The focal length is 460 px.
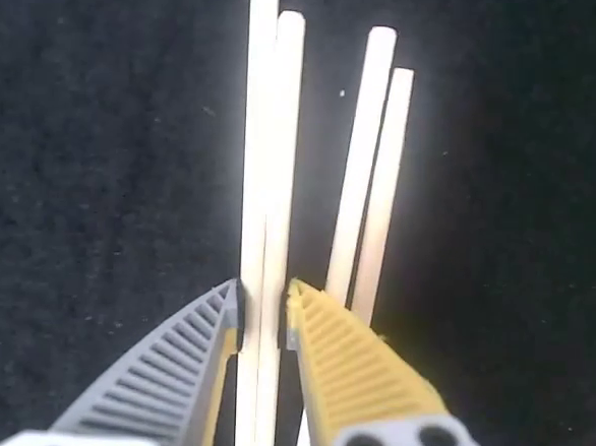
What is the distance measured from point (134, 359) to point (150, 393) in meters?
0.010

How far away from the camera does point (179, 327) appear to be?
0.106 metres

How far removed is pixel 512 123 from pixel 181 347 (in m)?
0.100

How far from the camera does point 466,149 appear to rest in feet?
0.409

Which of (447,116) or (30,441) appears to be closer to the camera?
(30,441)

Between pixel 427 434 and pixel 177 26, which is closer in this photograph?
pixel 427 434

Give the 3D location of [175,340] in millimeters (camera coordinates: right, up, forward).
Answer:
(-27, -26, 102)

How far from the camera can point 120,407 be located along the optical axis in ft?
0.276

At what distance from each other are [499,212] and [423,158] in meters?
0.028

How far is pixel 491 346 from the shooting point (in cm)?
14.6

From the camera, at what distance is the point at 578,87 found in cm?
11.9

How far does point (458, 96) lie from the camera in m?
0.120

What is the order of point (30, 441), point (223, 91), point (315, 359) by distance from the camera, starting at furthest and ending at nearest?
point (223, 91)
point (315, 359)
point (30, 441)

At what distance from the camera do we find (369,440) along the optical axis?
0.077 m

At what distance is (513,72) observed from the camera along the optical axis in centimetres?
11.8

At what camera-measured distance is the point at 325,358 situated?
100mm

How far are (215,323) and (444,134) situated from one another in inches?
3.03

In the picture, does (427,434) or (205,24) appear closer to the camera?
(427,434)

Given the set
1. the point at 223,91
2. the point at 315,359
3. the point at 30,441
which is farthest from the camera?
the point at 223,91

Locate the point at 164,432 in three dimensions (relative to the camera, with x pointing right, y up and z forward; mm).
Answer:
(-23, -36, 80)

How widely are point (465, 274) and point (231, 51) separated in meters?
0.092

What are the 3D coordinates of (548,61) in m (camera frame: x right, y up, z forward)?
(0.063, 0.041, 0.117)

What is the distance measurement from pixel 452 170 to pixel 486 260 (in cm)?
3.0
